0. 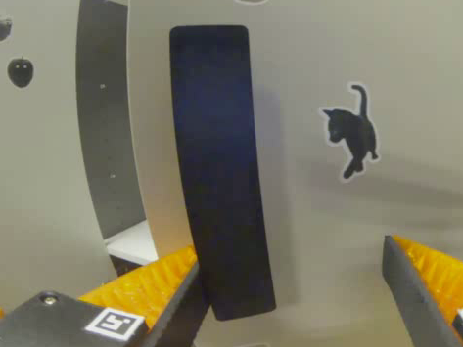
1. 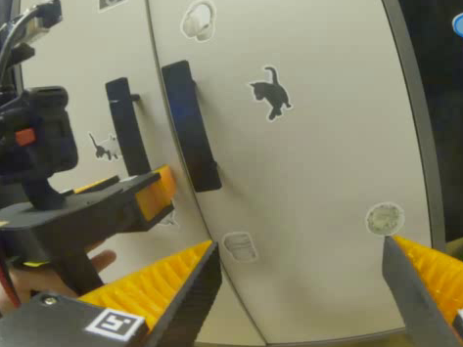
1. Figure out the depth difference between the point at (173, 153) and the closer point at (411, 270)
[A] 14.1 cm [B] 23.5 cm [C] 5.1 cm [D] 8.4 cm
B
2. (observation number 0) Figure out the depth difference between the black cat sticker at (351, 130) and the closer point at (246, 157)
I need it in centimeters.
2.4 cm
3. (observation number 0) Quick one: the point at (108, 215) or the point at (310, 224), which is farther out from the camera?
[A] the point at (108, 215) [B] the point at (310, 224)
A
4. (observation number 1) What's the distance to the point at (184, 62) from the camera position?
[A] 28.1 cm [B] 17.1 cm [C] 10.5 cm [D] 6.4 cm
A
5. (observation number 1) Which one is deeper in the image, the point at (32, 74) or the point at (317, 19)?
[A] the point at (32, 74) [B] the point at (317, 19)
A
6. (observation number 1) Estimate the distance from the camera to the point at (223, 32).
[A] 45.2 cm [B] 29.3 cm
B
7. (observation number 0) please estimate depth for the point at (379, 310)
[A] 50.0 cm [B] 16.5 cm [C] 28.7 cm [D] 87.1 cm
B
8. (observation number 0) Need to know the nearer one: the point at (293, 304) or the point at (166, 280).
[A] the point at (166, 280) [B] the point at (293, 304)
A
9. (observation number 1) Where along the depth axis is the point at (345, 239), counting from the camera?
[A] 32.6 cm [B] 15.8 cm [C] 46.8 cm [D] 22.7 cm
A
